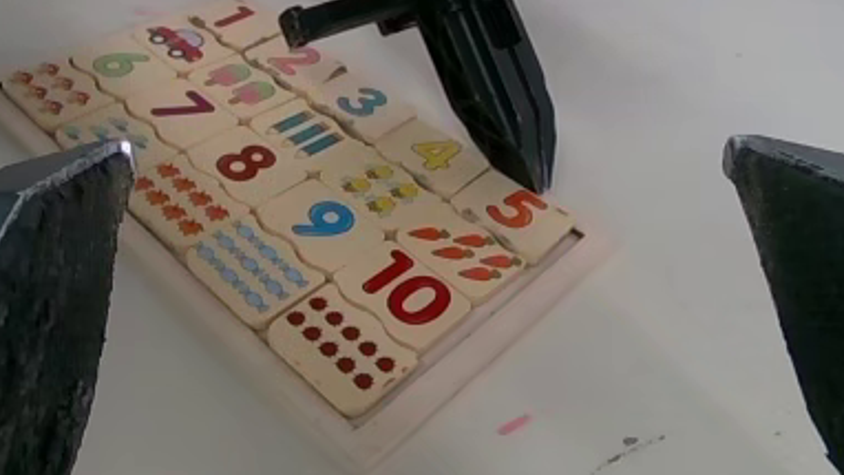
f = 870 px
- So which one is bigger in real life, the tile or the puzzle board at column 334, row 237?
= puzzle board
- In this photo, which way must the tile travel vertically to reach the puzzle board at column 334, row 237: up or down?
= up
